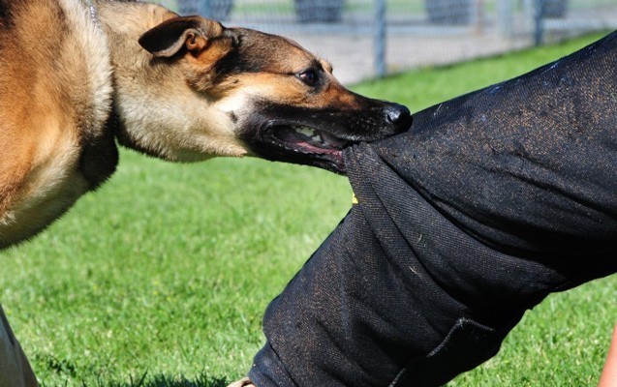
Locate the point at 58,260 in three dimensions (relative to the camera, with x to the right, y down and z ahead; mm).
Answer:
(-1524, 411, 5570)

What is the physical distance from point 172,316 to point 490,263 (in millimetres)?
2265

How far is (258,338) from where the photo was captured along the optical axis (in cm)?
429

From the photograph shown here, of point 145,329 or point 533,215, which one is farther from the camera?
point 145,329

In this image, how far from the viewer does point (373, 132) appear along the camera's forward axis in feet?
11.3

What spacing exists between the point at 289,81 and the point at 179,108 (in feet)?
1.51

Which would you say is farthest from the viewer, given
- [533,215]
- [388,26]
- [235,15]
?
[388,26]

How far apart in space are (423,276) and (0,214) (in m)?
1.48

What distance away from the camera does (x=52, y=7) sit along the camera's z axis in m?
3.44

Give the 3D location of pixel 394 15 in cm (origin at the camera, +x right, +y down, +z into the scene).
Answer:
(140, -288, 1482)

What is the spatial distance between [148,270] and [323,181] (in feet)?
8.07

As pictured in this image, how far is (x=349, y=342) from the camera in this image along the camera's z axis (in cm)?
301

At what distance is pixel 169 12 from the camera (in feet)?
12.8

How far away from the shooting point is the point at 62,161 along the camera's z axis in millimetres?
3301

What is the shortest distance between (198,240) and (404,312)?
314 centimetres

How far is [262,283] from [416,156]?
239cm

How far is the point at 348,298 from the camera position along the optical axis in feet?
9.75

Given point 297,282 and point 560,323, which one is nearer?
point 297,282

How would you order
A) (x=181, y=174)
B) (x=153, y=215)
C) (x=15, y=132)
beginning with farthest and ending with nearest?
1. (x=181, y=174)
2. (x=153, y=215)
3. (x=15, y=132)

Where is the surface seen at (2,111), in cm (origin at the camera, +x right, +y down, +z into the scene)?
(-105, -28, 314)

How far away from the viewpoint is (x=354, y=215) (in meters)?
2.95

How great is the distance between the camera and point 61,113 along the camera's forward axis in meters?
3.30

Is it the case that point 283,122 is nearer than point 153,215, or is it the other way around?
point 283,122
